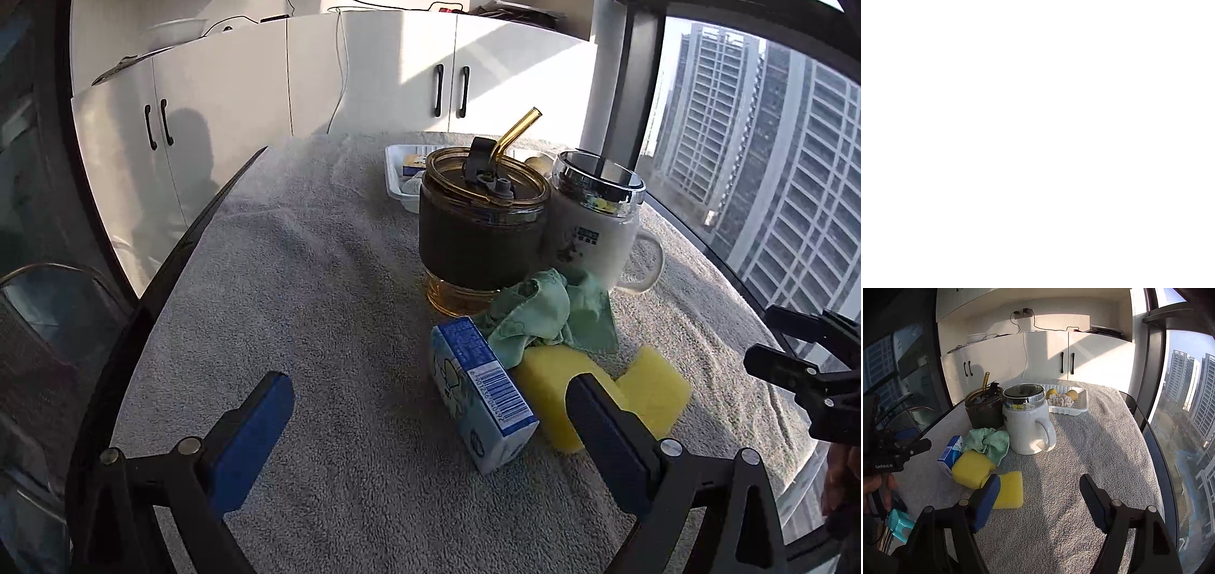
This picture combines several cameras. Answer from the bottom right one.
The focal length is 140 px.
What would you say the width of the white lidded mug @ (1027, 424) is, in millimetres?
It's about 81 mm across.

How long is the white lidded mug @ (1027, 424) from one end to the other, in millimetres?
Maybe 140 mm.

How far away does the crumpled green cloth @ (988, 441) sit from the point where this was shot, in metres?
The camera is 0.222 m from the crumpled green cloth @ (988, 441).

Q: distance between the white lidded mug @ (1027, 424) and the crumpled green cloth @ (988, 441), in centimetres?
They're about 7.3 cm apart.

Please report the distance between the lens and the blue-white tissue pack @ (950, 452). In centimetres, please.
It's roughly 20.6 cm from the lens.

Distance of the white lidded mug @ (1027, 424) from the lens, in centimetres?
22.2 cm, roughly.

